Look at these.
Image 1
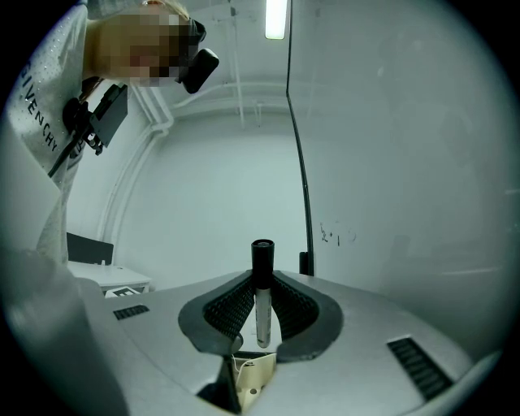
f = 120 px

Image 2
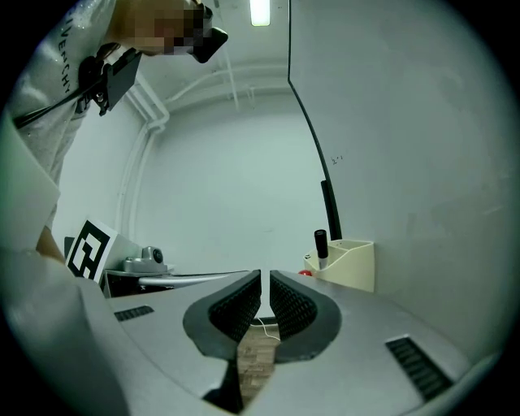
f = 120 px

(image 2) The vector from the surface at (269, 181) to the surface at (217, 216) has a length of eighty-four centimetres.
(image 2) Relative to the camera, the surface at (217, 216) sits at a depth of one hundred fifty-five centimetres.
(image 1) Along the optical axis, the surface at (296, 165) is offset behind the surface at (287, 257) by forty-five centimetres.
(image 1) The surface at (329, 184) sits fourteen centimetres from the camera.
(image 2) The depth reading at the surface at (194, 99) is one hundred ninety centimetres.
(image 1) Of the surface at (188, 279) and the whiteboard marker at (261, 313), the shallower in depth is the whiteboard marker at (261, 313).
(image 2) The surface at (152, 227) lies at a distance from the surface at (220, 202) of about one hundred twenty-three centimetres.
